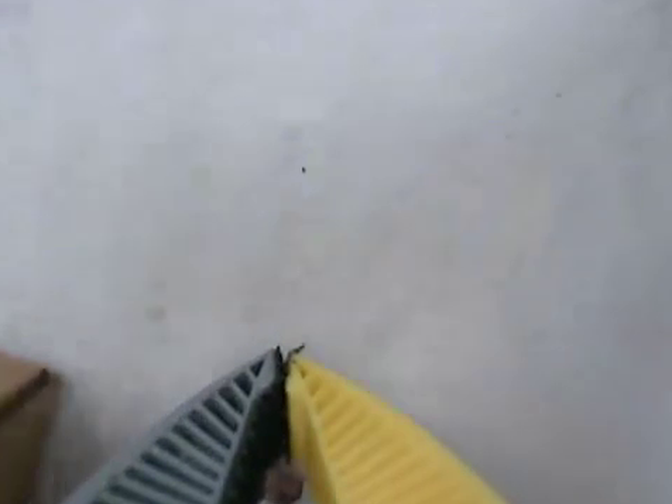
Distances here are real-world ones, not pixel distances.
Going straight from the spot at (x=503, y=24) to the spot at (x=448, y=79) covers 1.5 centimetres.
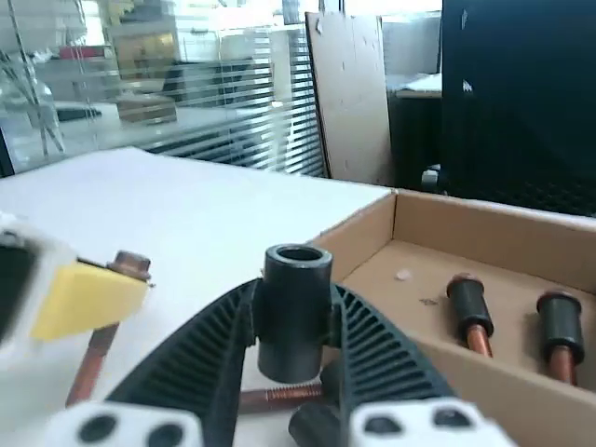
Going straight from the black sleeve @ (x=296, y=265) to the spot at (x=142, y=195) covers 46.2 centimetres.
